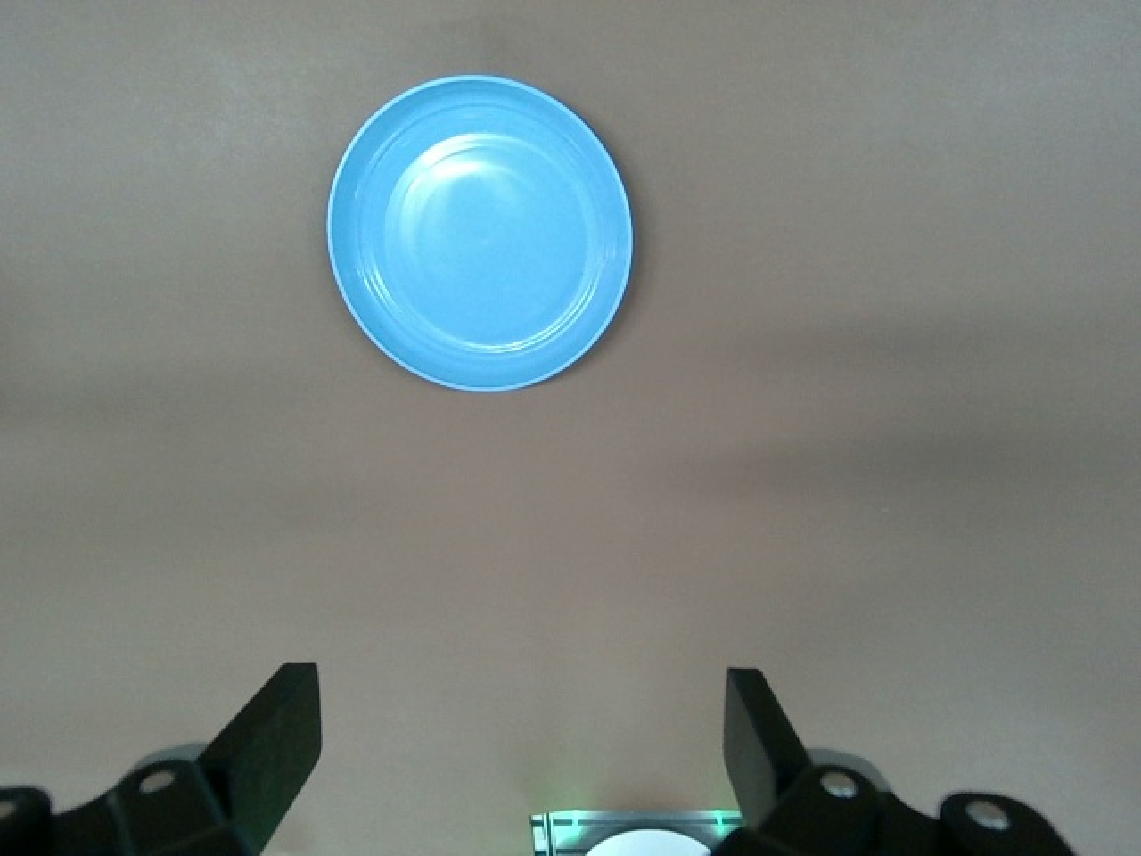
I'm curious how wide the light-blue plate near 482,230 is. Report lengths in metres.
About 0.199 metres.
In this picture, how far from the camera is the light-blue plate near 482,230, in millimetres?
461 millimetres from the camera.
